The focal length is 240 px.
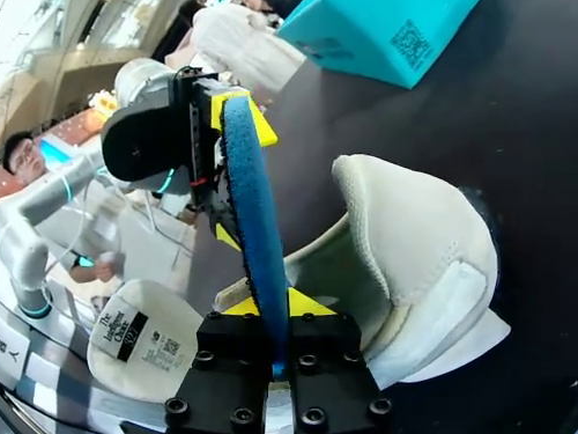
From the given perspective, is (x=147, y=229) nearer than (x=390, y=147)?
No

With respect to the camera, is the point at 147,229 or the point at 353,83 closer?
the point at 353,83

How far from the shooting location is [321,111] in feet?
1.297

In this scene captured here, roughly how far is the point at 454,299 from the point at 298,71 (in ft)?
2.485

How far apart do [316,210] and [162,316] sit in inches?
8.17

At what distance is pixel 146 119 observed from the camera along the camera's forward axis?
0.546ft

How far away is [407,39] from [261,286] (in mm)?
270

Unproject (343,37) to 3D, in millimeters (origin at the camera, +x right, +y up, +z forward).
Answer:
(66, 206, 221)

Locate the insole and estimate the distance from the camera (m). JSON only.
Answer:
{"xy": [258, 217], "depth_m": 0.067}

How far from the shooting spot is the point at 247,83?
121.3 cm

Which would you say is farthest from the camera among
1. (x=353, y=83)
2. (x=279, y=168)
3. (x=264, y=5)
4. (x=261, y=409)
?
(x=264, y=5)

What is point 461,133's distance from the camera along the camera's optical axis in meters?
0.156

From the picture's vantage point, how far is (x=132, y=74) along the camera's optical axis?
0.759ft

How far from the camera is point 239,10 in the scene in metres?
0.994

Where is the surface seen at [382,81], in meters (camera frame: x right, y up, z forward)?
(0.129, 0.182, 0.278)

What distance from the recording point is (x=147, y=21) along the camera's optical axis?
13.398 ft

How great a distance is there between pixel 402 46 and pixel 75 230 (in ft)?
3.699

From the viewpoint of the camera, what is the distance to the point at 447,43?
0.613 ft
